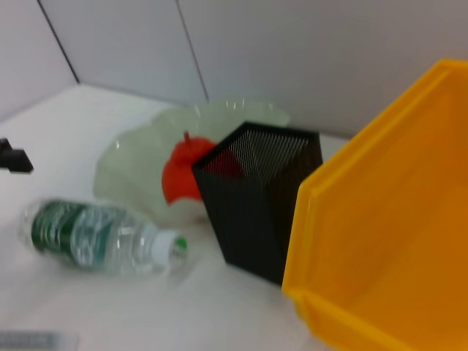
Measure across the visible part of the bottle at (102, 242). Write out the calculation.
Actual span ≈ 6.0 cm
Opposite edges: (96, 270), (110, 206)
Span in pixels = √((110 - 96)² + (270 - 206)²) = 66 px
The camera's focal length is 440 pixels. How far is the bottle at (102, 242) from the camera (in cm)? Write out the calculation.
Depth = focal length · actual span / span in pixels = 440 · 6.0 / 66 = 40.0 cm
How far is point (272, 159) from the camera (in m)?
0.373
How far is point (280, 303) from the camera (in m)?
0.348
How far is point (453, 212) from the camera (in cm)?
38.0
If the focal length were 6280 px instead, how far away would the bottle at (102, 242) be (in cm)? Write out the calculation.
Depth = focal length · actual span / span in pixels = 6280 · 6.0 / 66 = 570.9 cm
